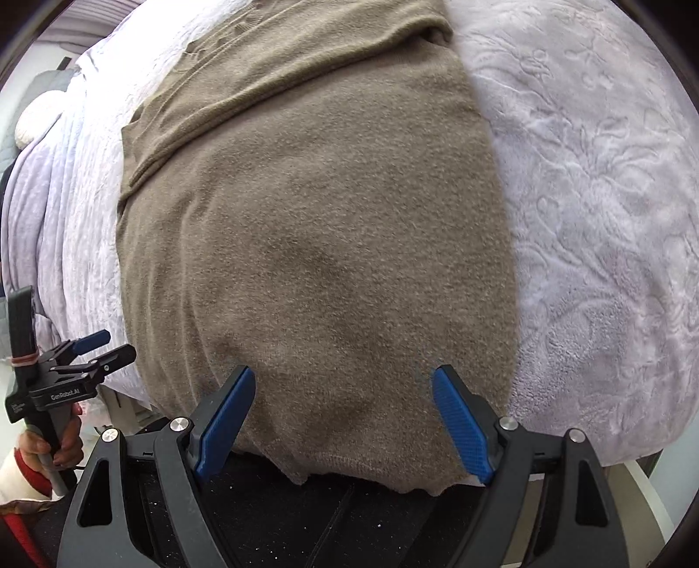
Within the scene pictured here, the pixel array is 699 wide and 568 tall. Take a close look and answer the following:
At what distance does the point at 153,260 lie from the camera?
0.196m

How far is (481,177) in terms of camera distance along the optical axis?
3.98 inches

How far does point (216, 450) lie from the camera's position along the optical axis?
0.071 m

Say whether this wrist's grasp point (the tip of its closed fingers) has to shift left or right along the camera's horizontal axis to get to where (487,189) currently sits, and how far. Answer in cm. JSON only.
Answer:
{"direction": "right", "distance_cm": 6.3}

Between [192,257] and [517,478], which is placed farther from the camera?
[192,257]

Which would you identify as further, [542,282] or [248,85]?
[248,85]

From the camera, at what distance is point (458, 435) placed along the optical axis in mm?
81

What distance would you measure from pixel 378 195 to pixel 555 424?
0.476 ft

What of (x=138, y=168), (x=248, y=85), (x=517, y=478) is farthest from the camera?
(x=138, y=168)

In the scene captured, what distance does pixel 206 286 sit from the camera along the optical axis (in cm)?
16.0

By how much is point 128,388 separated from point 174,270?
25.0 cm

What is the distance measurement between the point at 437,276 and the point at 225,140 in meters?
0.168

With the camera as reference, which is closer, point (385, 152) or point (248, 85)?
point (385, 152)

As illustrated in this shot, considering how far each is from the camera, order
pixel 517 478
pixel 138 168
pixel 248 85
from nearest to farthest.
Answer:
pixel 517 478, pixel 248 85, pixel 138 168

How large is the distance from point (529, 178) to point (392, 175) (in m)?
0.066

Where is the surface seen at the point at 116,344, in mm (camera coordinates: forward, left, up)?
(274, 320, -68)

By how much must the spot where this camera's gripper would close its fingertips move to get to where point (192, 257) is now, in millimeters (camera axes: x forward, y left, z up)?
(36, 106, 64)

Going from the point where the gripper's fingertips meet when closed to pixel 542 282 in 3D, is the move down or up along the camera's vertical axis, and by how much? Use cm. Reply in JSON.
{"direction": "up", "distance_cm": 4.3}

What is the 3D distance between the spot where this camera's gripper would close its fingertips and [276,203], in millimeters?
95

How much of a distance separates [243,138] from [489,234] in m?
0.159

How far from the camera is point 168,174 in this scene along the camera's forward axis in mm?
186

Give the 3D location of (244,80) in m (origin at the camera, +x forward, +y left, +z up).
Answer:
(0.149, 0.078, 0.170)

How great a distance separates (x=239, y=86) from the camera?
15.1cm

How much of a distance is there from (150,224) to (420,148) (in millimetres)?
234

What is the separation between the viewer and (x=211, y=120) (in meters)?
0.170

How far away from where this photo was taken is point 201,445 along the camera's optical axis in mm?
65

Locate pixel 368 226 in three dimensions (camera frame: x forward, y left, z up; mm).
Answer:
(121, -11, 32)
